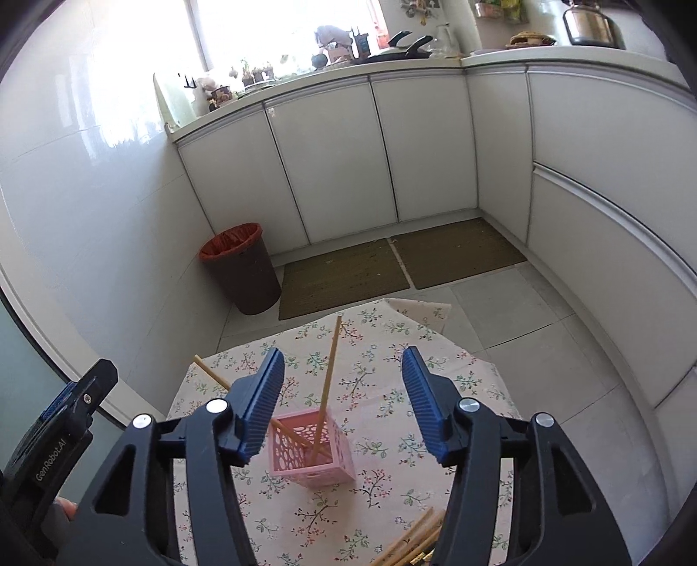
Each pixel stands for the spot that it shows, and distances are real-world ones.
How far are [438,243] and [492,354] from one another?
0.59 m

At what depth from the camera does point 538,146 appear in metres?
0.57

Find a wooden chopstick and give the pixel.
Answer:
(327,385)

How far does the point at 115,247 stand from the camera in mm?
515

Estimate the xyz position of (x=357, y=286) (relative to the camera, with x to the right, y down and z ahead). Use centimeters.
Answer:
(5.3, -0.6, 102.2)

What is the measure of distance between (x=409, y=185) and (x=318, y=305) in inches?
24.53

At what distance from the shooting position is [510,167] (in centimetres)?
76.2

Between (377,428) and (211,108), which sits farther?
(211,108)

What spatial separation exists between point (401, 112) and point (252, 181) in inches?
25.66

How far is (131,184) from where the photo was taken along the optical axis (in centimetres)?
58.4

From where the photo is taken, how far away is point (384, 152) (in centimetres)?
95.5

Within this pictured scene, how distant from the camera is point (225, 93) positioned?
1.13 meters

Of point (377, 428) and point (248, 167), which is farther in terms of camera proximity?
point (248, 167)

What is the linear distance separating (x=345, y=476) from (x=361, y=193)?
1008mm

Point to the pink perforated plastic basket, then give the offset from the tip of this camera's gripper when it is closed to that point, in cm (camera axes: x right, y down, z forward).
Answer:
(312, 453), offset (-4.0, 16.7, 15.5)

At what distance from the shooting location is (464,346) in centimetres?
69.9

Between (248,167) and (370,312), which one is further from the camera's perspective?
(248,167)

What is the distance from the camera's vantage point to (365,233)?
119.6cm

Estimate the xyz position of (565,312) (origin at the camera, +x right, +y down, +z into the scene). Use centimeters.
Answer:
(72.6, 8.2, 65.6)
